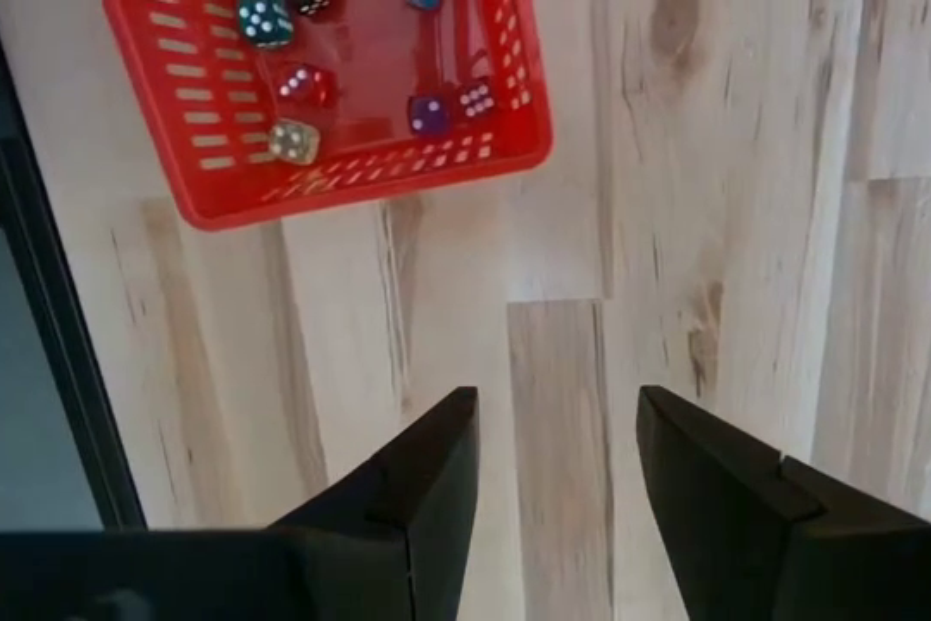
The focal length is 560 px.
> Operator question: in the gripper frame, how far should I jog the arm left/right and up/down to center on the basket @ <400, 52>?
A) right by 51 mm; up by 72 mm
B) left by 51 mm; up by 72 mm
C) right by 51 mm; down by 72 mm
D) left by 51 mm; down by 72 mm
B
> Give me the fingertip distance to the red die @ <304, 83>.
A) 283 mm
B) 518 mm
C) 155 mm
C
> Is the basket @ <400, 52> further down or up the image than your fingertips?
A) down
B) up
B
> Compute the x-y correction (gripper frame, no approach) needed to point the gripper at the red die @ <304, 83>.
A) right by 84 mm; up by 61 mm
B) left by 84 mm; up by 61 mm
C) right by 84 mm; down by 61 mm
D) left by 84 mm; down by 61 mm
B
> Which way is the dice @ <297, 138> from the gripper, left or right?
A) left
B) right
A
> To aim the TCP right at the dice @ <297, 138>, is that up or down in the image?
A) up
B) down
A
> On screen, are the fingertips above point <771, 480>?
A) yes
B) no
A
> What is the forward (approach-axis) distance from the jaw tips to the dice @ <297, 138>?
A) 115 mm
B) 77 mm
A
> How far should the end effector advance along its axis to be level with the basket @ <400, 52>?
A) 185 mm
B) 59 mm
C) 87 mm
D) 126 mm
D
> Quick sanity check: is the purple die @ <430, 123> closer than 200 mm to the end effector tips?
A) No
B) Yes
B
